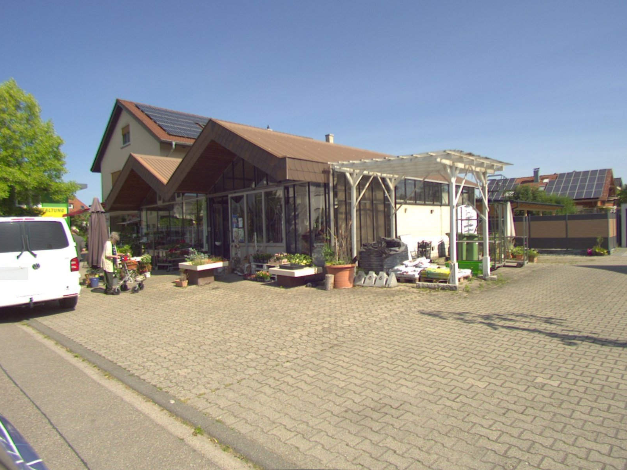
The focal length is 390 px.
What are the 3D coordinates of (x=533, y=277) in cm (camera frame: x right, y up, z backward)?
(556, -105, -989)

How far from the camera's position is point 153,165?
15734 mm

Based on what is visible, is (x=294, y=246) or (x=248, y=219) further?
(x=248, y=219)

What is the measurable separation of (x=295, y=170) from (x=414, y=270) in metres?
3.82

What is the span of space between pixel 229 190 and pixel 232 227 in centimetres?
239

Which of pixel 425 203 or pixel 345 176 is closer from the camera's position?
pixel 345 176

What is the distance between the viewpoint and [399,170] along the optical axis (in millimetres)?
10054

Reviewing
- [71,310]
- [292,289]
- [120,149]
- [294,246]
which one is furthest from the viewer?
[120,149]

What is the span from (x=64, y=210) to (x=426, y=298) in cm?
3807

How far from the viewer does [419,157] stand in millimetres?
8185

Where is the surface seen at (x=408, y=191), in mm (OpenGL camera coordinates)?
(3184, 1403, -13058)

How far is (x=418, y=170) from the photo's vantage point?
10.3 metres

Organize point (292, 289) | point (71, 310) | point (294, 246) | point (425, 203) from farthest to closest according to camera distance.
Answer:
1. point (425, 203)
2. point (294, 246)
3. point (292, 289)
4. point (71, 310)

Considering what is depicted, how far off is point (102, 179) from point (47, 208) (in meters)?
11.2

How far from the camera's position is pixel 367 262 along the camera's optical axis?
1049 cm

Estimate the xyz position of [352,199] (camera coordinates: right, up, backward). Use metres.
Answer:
(1.15, 1.02, -11.60)

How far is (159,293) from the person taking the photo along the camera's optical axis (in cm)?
1008

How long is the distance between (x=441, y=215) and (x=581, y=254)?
36.4 ft

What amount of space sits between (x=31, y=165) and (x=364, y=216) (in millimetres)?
25849

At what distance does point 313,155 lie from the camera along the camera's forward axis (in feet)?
37.4

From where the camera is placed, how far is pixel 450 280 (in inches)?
356

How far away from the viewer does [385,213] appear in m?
12.1

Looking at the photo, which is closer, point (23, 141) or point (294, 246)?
point (294, 246)
